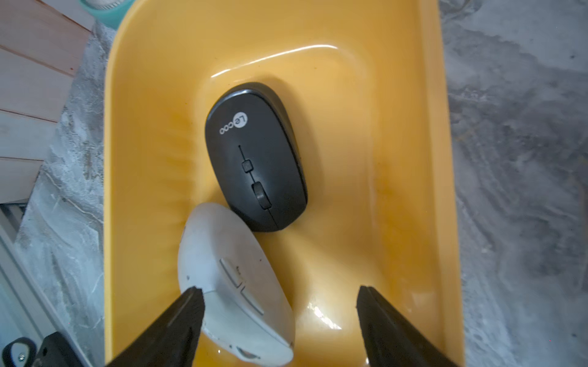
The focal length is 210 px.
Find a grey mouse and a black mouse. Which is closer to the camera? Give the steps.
Grey mouse: pixel (232, 286), depth ≈ 11.0 cm
Black mouse: pixel (254, 155), depth ≈ 13.5 cm
Depths: 11.0 < 13.5
Answer: grey mouse
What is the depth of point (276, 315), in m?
0.117
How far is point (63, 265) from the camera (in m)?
0.236
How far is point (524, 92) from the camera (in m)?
0.111
